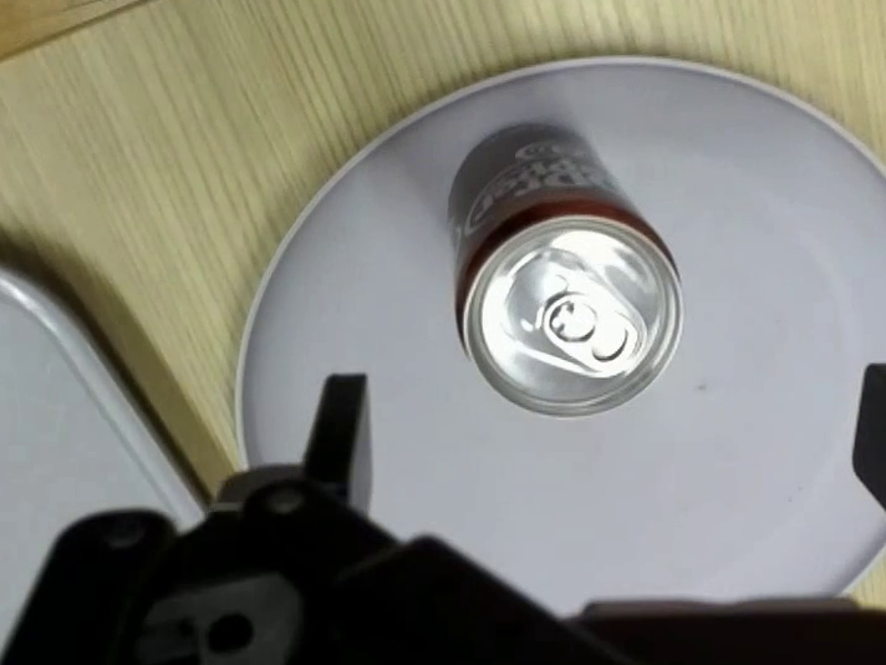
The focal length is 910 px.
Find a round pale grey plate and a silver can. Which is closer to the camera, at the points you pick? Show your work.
Round pale grey plate: pixel (687, 495), depth ≈ 36.7 cm
Silver can: pixel (570, 310), depth ≈ 22.3 cm
Compare the depths: 22.3 < 36.7
Closer to the camera: silver can
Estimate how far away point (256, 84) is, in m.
0.306
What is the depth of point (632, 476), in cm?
36.3
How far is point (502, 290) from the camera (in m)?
0.221
